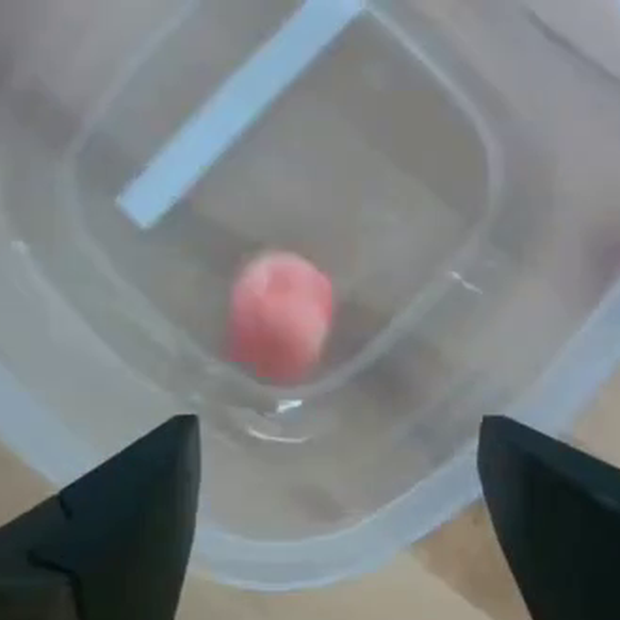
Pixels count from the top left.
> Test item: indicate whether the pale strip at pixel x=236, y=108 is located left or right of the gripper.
left
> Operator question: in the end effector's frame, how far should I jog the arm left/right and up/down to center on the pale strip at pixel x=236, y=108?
2.8 cm left; 5.6 cm up
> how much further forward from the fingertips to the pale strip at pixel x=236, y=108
about 8.3 cm
